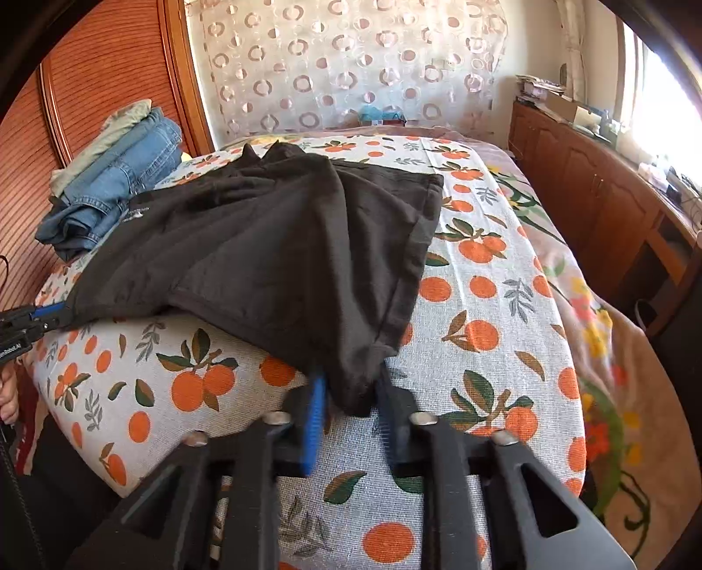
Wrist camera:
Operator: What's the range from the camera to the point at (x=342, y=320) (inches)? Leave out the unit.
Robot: 5.1
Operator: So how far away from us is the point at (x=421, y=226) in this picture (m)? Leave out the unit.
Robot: 0.191
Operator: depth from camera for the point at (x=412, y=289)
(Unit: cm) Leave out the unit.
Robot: 15.6
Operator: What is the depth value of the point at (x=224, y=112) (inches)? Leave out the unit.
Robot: 63.9
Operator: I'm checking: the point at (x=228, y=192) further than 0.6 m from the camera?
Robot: no
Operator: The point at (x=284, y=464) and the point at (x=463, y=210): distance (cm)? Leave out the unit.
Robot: 23.2
